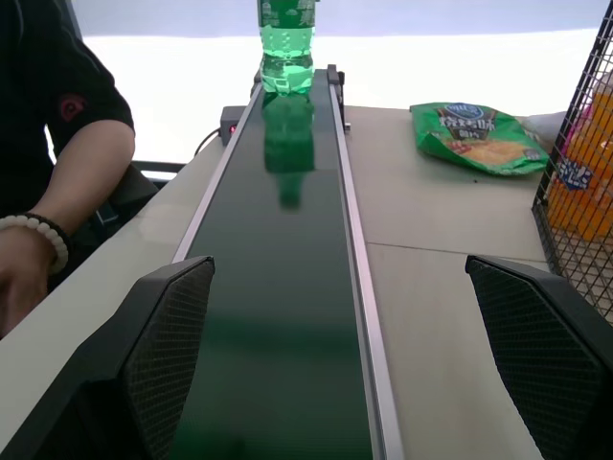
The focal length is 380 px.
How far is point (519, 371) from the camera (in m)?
0.079
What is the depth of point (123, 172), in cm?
55.2
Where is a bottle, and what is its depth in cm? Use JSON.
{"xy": [285, 19], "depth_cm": 39.7}
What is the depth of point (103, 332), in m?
0.064
